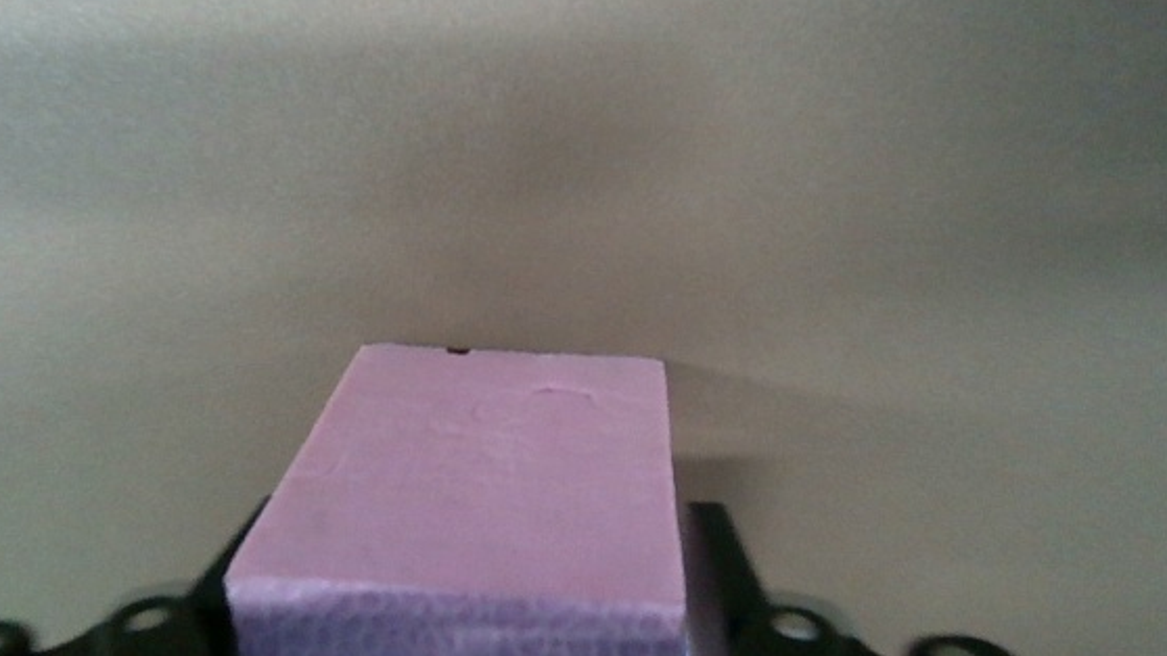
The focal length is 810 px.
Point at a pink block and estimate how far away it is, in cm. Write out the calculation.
Location: (459, 571)
Edges: (243, 544), (678, 544)
Apparent span = 678 − 243 = 435 px
Real span ≈ 5.8 cm
Distance = focal length × real span ÷ apparent span = 810 × 5.8 ÷ 435 = 10.8 cm
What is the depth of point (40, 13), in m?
0.140
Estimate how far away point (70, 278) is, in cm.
15.8
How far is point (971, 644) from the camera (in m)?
0.098
